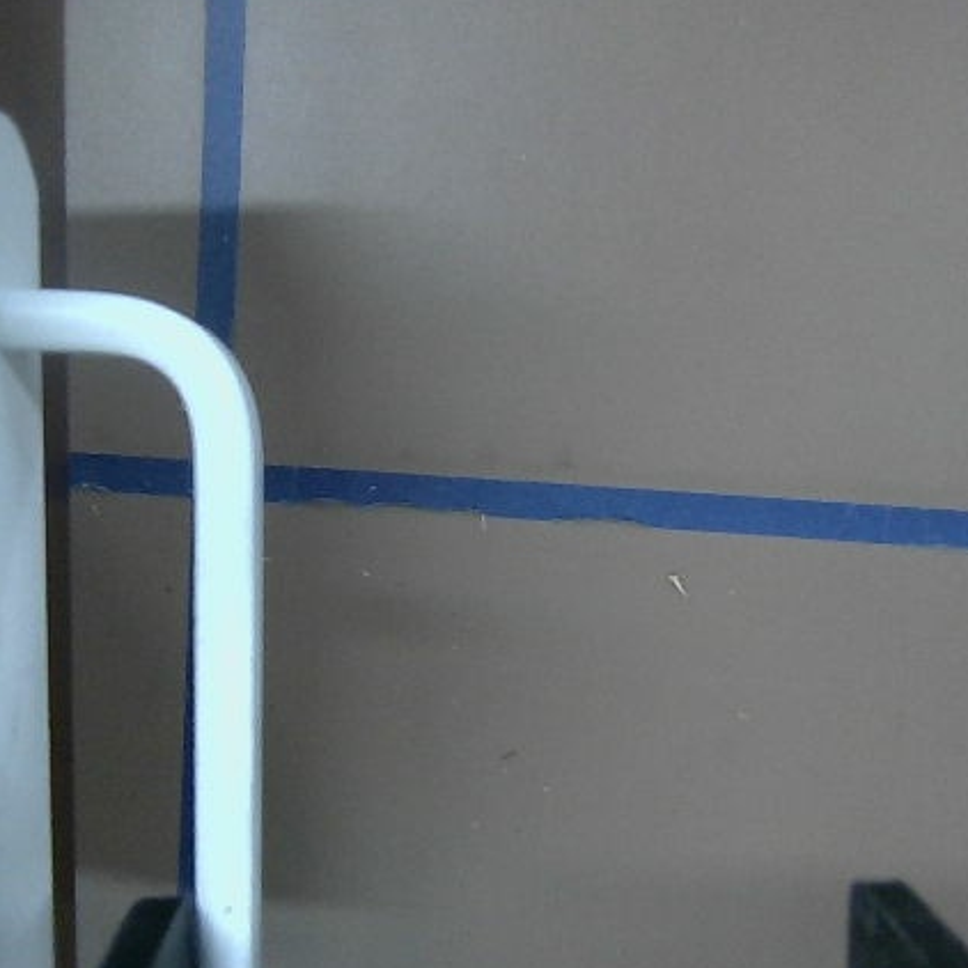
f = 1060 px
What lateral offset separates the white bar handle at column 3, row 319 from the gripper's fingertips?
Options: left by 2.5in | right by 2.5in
left by 2.5in
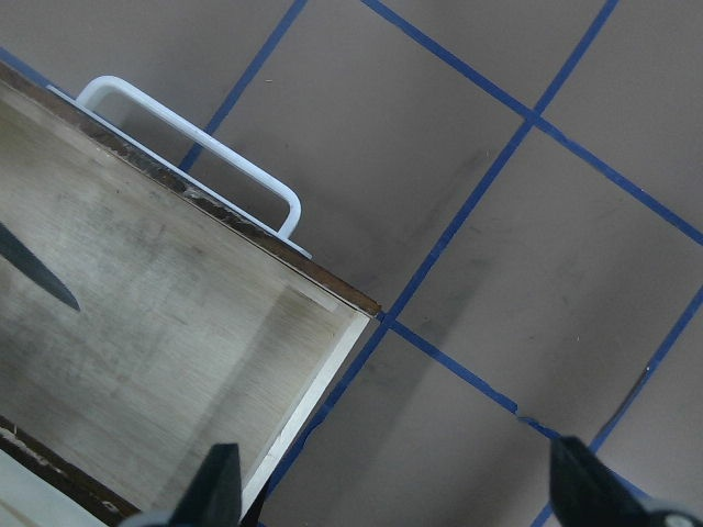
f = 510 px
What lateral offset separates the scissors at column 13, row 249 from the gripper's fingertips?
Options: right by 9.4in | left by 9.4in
left by 9.4in
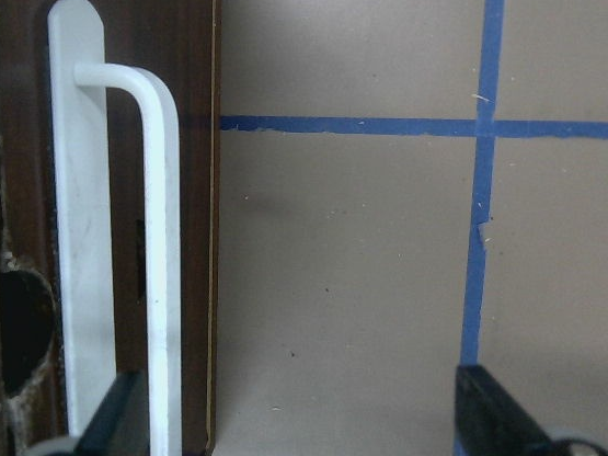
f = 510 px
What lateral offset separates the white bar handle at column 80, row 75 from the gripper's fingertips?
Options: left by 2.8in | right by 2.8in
left by 2.8in
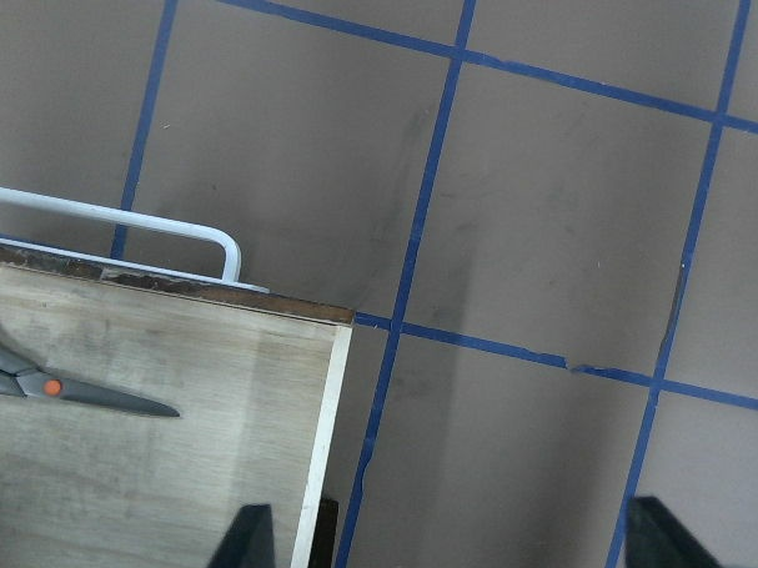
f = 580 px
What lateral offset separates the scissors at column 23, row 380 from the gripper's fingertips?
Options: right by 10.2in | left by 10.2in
left by 10.2in
